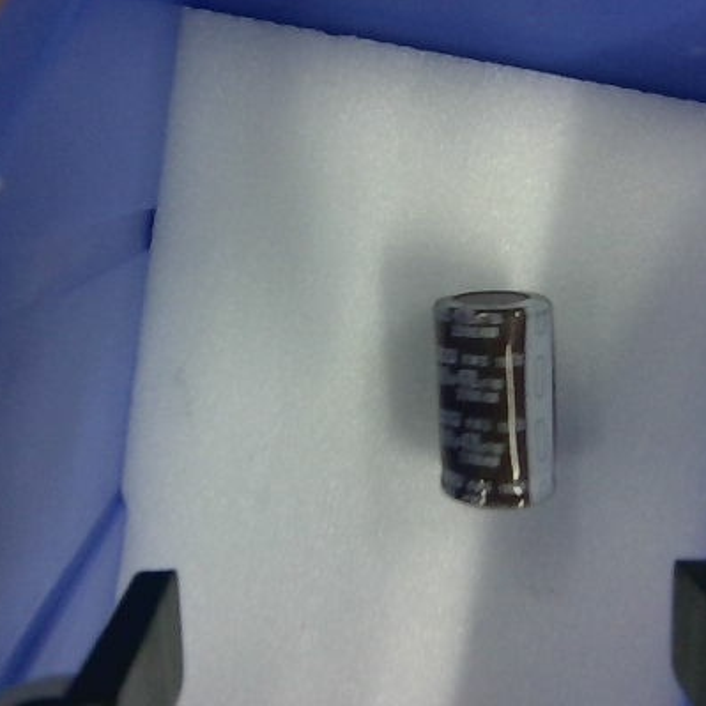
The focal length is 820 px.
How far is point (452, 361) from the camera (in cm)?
22.1
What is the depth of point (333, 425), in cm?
23.9
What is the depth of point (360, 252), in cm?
23.2
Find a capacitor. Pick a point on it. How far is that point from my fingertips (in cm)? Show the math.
Where the fingertips would meet: pixel (421, 583), depth ≈ 16.0 cm
Capacitor: pixel (491, 333), depth ≈ 21.4 cm
Ahead = object depth − fingertip depth = 21.4 − 16.0 = 5.4 cm
Right of the fingertips ≈ 2.2 cm
Down from the fingertips ≈ -4.5 cm
Distance = √(ahead² + right² + down²) = √(5.4² + 2.2² + (-4.5)²) = 7.4 cm
